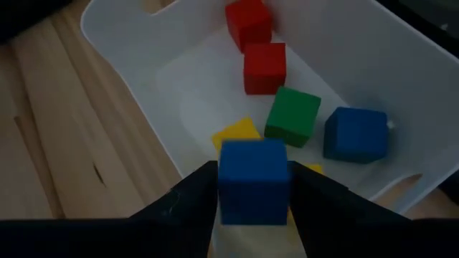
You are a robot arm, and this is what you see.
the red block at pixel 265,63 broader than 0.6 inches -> Yep.
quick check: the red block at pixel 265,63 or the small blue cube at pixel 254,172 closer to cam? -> The small blue cube.
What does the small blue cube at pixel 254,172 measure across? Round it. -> 3 centimetres.
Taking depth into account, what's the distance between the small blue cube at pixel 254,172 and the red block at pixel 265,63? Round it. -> 10 centimetres.
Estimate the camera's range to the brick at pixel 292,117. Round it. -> 15 centimetres.
